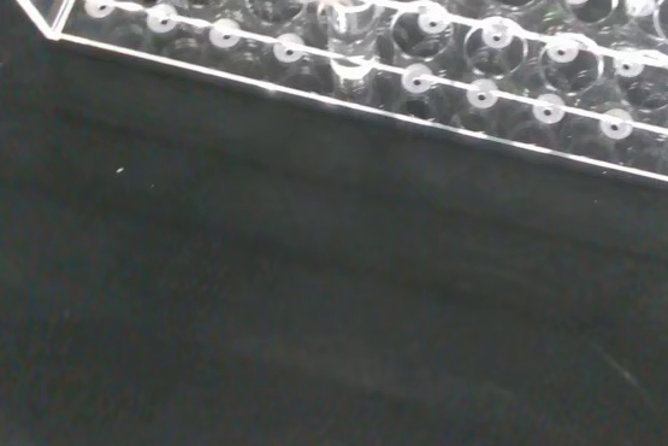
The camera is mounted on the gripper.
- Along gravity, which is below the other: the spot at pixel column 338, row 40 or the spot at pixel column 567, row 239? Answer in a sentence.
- The one that's lower is the spot at pixel column 567, row 239.
